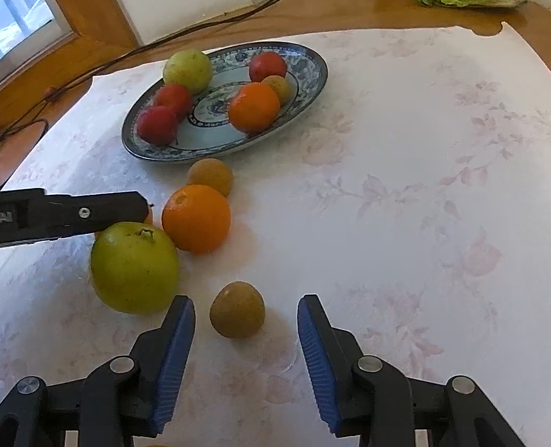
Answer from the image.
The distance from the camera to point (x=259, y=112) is 19.8 centimetres.
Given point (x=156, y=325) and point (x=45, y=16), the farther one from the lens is point (x=45, y=16).
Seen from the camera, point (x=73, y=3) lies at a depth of 38.1 centimetres.
